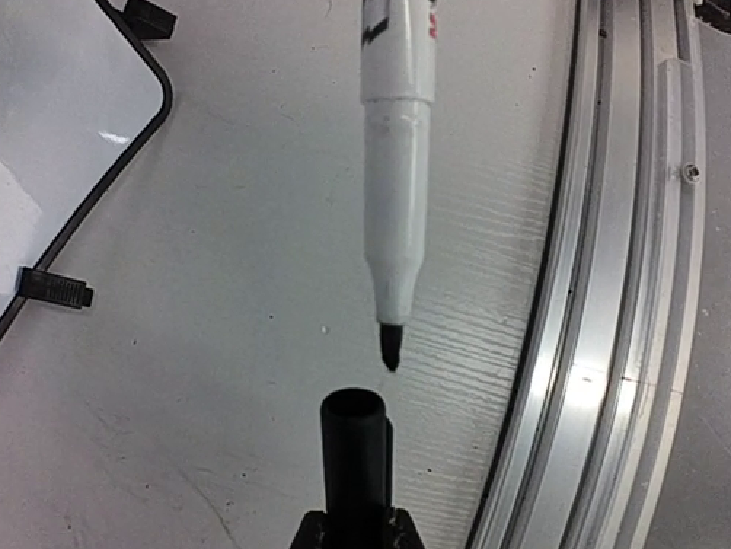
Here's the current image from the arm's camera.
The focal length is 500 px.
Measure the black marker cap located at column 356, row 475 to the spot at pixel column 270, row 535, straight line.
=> 16.0 cm.
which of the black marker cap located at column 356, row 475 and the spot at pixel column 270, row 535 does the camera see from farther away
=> The spot at pixel column 270, row 535.
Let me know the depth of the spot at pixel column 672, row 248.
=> 23.0 cm.
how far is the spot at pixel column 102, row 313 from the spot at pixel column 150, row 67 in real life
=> 13.1 cm.
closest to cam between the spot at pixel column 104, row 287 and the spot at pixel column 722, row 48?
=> The spot at pixel column 104, row 287.
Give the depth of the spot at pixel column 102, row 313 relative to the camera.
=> 22.4 cm.
